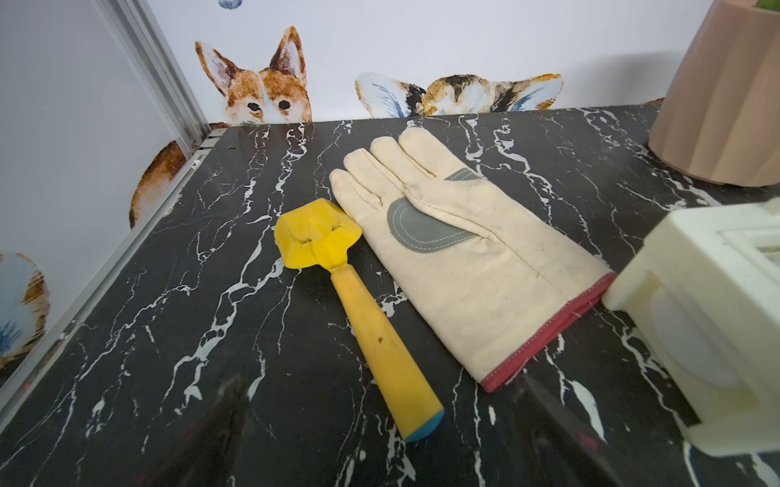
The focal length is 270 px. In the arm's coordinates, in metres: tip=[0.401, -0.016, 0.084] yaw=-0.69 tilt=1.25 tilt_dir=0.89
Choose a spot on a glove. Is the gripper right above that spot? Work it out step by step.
Glove: pixel (494, 276)
Spot straight below the gripper: (388, 439)
Error right in the image: about 0.081 m
Error up in the image: about 0.092 m
Image right, in the arm's axes = (cos(yaw), sin(yaw)) = (cos(-0.69), sin(-0.69)) = (0.771, -0.637)
Image up, in the arm's axes = (-sin(yaw), cos(yaw)) = (0.637, 0.771)
Move = error right * image right + error up * image up = 0.081 * (0.771, -0.637) + 0.092 * (0.637, 0.771) = (0.121, 0.019) m
Goal = tip + move = (0.401, -0.016) + (0.121, 0.019) = (0.522, 0.003) m
Length of the move = sqrt(0.121^2 + 0.019^2) = 0.122 m
Lined up (within 0.02 m)? 0.122 >= 0.02, so no
